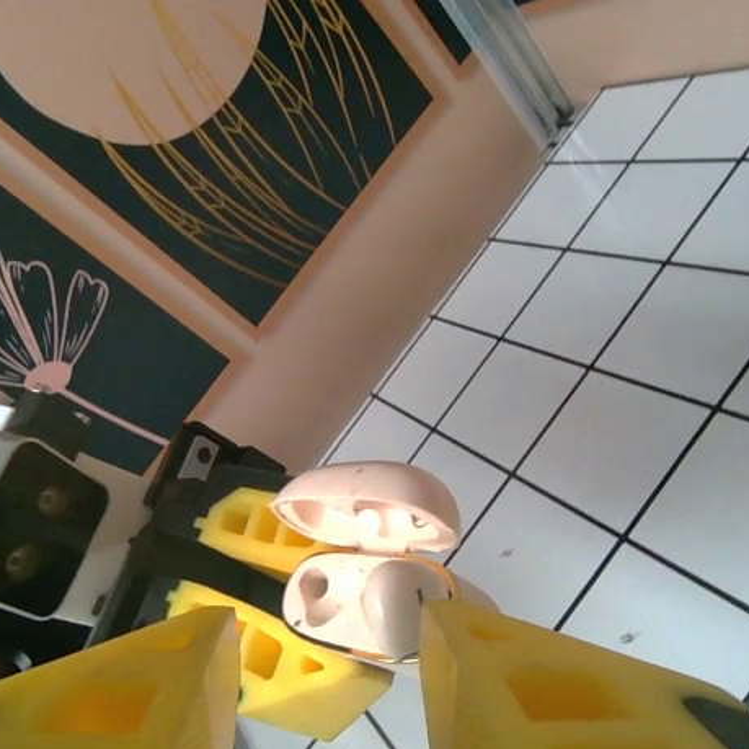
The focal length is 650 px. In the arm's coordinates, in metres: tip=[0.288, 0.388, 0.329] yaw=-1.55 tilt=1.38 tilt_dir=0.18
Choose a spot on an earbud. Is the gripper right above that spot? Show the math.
Earbud: at (398, 586)
Where the gripper would land: below the image
Gap right in the image ≈ -0.009 m
Gap up in the image ≈ 0.029 m
Image right, in the arm's axes = (cos(yaw), sin(yaw)) = (cos(-1.55), sin(-1.55)) = (0.021, -1.000)
Image up, in the arm's axes = (-sin(yaw), cos(yaw)) = (1.000, 0.021)
Move = gap right × image right + gap up × image up = -0.009 × (0.021, -1.000) + 0.029 × (1.000, 0.021) = (0.029, 0.010) m
Target = tip + move = (0.288, 0.388) + (0.029, 0.010) = (0.317, 0.398) m
Length of the move = √(0.029² + 0.010²) = 0.031 m
Lined up (within 0.02 m)? 0.031 ≥ 0.02, so no
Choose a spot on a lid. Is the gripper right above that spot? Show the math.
Lid: at (372, 506)
Where the gripper would land: below the image
Gap right in the image ≈ -0.009 m
Gap up in the image ≈ 0.046 m
Image right, in the arm's axes = (cos(yaw), sin(yaw)) = (cos(-1.55), sin(-1.55)) = (0.021, -1.000)
Image up, in the arm's axes = (-sin(yaw), cos(yaw)) = (1.000, 0.021)
Move = gap right × image right + gap up × image up = -0.009 × (0.021, -1.000) + 0.046 × (1.000, 0.021) = (0.046, 0.010) m
Target = tip + move = (0.288, 0.388) + (0.046, 0.010) = (0.334, 0.398) m
Length of the move = √(0.046² + 0.010²) = 0.047 m
Lined up (within 0.02 m)? 0.047 ≥ 0.02, so no
